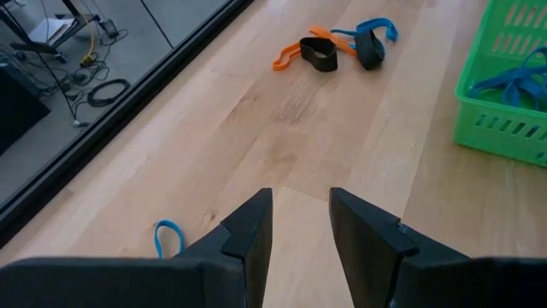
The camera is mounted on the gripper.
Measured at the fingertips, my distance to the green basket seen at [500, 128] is 16 centimeters.
